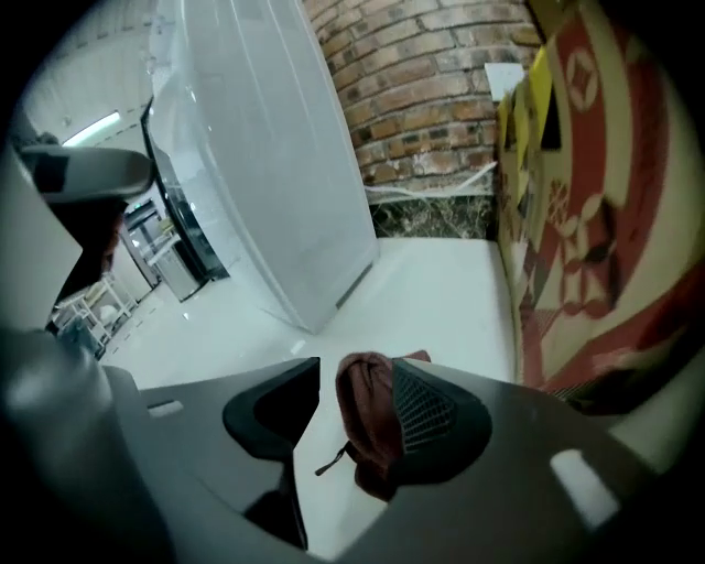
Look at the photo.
The depth gap between pixel <281, 291> and the farther pixel <414, 175> is 16.1 cm.
Pixel <437, 162> appears at a camera distance of 34.3 cm.
Measured in 3D, the distance from pixel <445, 177> to pixel <437, 162> is 4.4 cm.
As the crow flies, pixel <216, 285> to pixel <234, 342> is 56.4 cm.
In camera coordinates, pixel <445, 177> has a depth of 35.7 cm.
The estimated depth of pixel <234, 342> from the camera is 35.2 cm.
